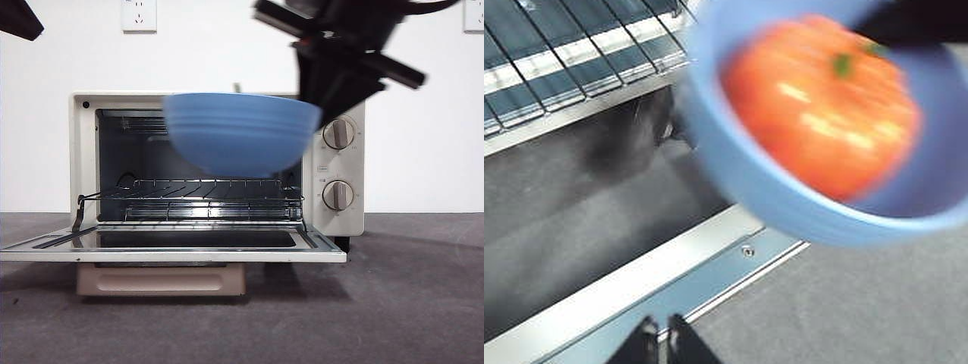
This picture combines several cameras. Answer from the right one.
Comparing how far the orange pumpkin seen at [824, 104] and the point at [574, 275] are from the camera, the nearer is the orange pumpkin seen at [824, 104].
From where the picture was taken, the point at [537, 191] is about 359 millimetres away.
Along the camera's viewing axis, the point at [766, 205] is 253 millimetres out.
